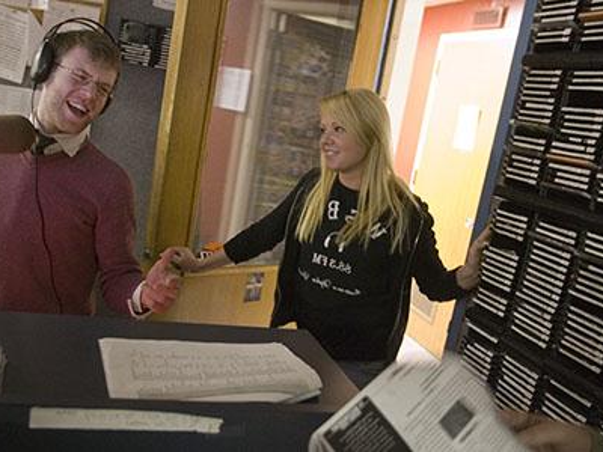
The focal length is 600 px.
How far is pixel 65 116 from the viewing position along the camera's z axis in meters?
1.24

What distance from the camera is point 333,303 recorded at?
157cm

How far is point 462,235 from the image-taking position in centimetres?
373

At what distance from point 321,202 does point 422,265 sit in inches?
12.4

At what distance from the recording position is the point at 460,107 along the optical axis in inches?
152

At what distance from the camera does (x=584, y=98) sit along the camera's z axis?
3.00 ft

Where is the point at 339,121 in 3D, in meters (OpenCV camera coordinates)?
(0.10, -0.28, 1.65)

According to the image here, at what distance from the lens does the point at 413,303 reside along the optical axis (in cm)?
424

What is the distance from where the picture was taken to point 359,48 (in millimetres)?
2361

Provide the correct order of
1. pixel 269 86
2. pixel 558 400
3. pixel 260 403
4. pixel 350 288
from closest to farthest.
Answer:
pixel 260 403 < pixel 558 400 < pixel 350 288 < pixel 269 86

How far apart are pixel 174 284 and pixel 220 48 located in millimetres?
1097

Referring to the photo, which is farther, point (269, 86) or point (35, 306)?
point (269, 86)

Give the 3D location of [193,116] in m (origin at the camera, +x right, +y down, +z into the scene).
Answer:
(-0.34, -0.35, 1.89)

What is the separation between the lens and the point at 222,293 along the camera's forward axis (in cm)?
217

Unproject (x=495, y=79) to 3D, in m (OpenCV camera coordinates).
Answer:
(1.10, -0.84, 3.57)

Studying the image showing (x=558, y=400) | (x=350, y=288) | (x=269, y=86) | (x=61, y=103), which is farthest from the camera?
(x=269, y=86)

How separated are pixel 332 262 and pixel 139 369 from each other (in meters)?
1.00

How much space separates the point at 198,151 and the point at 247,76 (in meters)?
0.38

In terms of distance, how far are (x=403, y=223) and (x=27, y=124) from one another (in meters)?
0.96

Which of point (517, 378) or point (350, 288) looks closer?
point (517, 378)

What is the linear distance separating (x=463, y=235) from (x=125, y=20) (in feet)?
7.90

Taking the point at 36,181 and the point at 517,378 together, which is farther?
the point at 36,181

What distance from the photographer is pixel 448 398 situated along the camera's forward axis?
0.45 m
